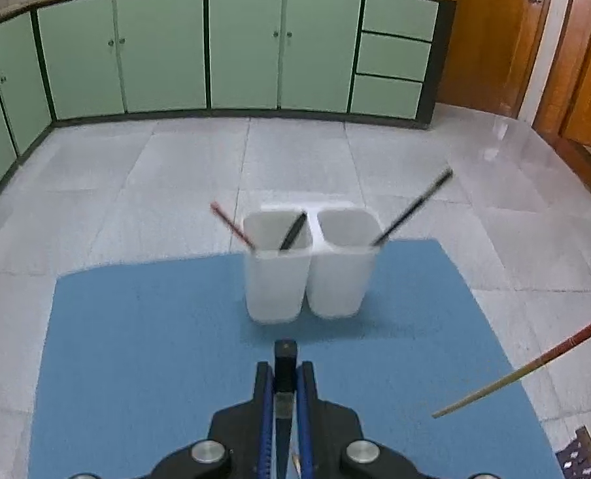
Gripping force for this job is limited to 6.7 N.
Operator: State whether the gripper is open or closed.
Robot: The gripper is closed around a dark, pen-like object.
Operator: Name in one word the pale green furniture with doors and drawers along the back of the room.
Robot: Cabinets
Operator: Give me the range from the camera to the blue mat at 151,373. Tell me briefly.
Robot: Close to 0.41 metres.
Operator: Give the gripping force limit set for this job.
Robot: 6.7 N
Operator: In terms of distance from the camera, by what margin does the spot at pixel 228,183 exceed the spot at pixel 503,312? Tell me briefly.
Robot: Something like 0.42 metres.
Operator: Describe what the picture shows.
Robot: A black gripper holds a dark, pen-like object over a blue surface with two joined white cups holding thin sticks or pens, with a tiled floor and green cabinets behind.
